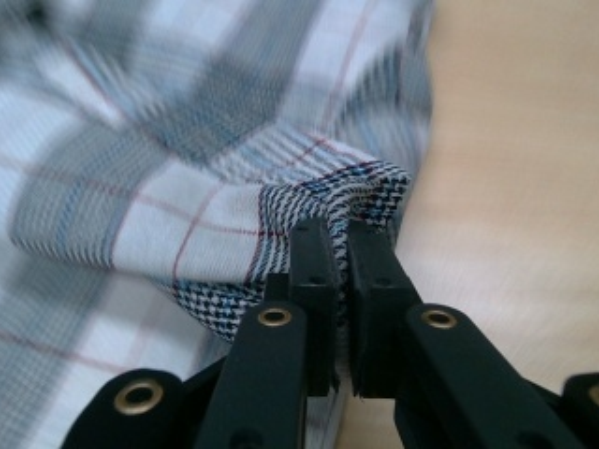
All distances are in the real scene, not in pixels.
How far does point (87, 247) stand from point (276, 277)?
5.1 cm

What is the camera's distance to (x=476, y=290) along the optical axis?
0.416 ft

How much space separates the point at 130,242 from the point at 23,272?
0.033 m

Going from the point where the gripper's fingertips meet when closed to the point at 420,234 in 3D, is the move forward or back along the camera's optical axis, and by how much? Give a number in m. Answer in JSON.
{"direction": "forward", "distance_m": 0.025}

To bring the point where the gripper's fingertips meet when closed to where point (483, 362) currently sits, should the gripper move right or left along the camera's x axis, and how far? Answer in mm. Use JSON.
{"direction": "right", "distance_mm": 18}

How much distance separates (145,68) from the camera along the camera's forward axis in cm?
15.9

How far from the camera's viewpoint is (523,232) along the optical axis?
0.136 metres

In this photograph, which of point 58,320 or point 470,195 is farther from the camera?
point 470,195

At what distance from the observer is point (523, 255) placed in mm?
132

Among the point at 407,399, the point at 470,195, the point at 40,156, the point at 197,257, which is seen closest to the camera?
the point at 407,399

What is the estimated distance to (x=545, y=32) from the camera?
0.615 feet

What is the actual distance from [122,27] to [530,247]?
17.7 centimetres

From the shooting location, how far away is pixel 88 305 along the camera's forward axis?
0.100m

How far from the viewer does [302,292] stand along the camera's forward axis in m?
0.074

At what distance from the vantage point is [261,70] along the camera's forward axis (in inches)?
5.83

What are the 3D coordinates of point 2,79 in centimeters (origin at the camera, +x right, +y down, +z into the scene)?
(-11.5, -5.6, 15.5)

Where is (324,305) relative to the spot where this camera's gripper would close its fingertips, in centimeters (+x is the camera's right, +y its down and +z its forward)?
(-0.3, 0.8, -3.8)

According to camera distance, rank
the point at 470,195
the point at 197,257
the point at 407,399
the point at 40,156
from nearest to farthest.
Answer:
the point at 407,399, the point at 197,257, the point at 40,156, the point at 470,195

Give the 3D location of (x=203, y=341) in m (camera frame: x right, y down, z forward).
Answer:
(-0.023, 0.028, 0.096)

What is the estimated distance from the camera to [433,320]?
0.226 feet

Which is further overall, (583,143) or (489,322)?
(583,143)

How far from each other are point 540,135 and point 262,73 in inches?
4.28

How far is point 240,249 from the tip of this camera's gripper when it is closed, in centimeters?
2.6

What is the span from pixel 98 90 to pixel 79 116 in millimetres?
20

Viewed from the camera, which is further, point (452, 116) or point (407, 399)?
point (452, 116)

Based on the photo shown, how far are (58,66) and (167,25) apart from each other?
0.152 ft

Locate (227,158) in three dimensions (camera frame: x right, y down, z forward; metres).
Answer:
(-0.022, -0.020, 0.124)
